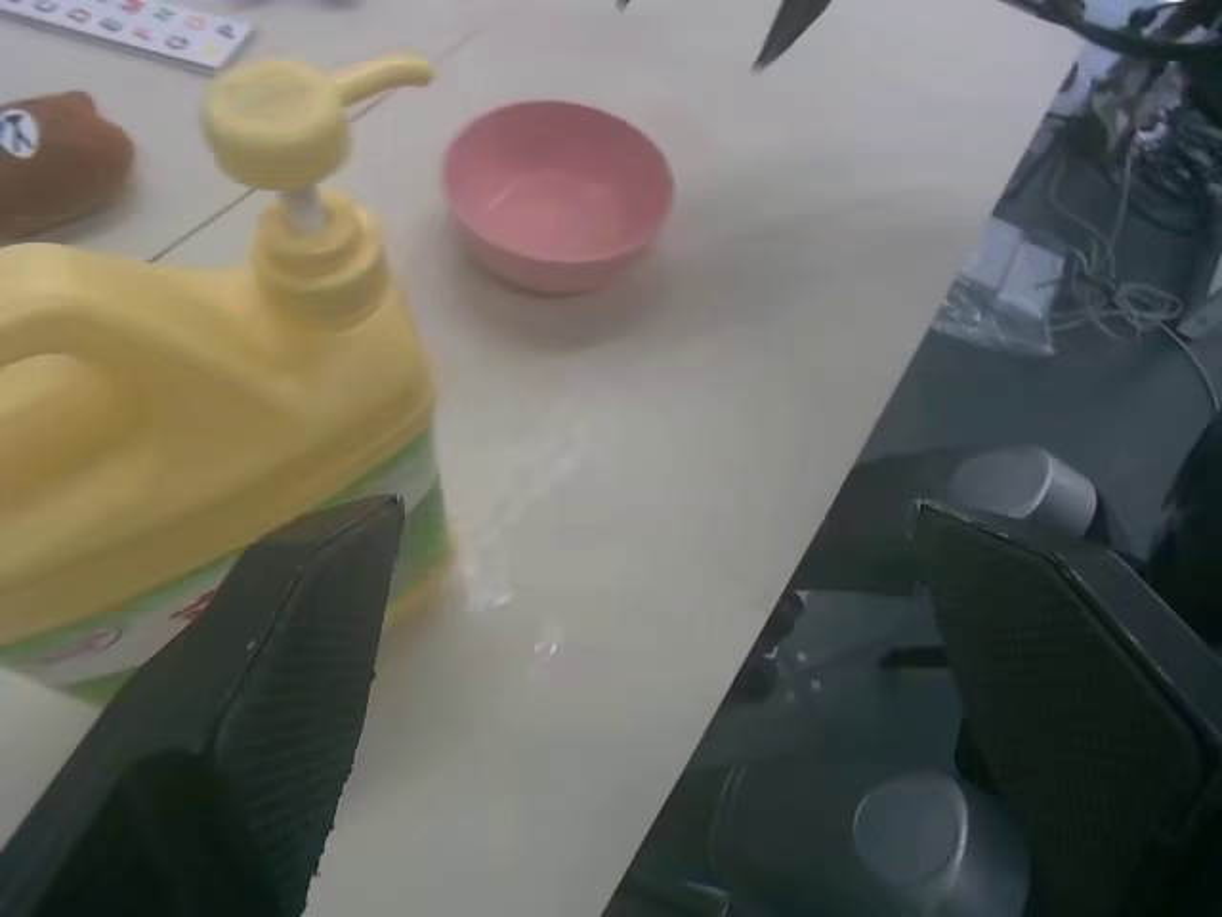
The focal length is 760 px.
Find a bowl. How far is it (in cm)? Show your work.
Pixel: (558, 190)
Edge pixels: (447, 197), (671, 197)
Apparent size = 671 - 447 = 224 px
Real size ≈ 12.4 cm
Depth = focal length × real size / apparent size = 760 × 12.4 / 224 = 42.1 cm
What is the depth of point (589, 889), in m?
0.28
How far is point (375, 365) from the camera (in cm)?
17.4
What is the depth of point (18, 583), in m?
0.15
